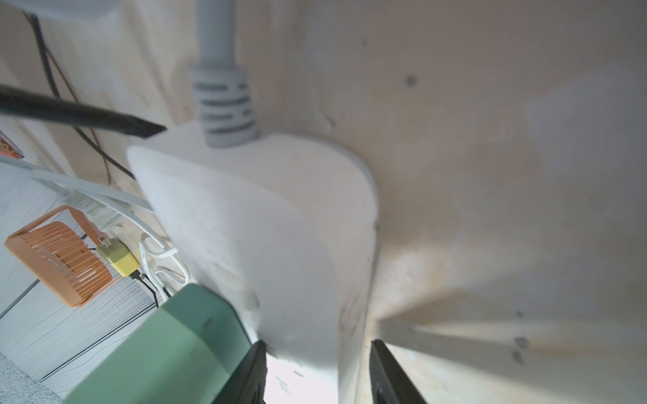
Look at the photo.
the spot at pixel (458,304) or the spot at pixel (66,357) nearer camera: The spot at pixel (458,304).
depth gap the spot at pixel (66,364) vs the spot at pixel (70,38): 475 mm.
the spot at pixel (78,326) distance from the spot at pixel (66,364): 107 mm.
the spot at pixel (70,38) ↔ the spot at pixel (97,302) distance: 706 mm.
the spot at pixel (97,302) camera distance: 566 mm.
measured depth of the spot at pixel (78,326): 563 mm.
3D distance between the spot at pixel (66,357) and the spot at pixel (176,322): 829 mm.
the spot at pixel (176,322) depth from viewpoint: 78 mm.
